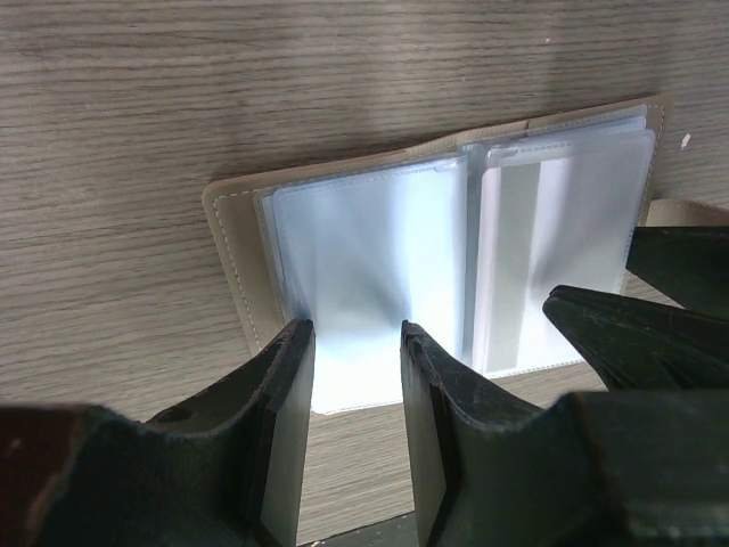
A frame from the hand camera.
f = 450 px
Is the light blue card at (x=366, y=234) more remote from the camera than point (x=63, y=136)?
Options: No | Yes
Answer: Yes
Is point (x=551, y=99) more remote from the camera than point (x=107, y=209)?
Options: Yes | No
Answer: Yes
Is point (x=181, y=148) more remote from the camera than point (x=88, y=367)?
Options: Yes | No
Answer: No
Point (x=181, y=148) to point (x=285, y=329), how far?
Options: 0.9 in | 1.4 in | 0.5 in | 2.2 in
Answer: 2.2 in
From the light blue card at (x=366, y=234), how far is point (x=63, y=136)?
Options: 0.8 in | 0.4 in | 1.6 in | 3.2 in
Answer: 3.2 in
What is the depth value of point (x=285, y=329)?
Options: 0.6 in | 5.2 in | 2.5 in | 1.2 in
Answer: 5.2 in
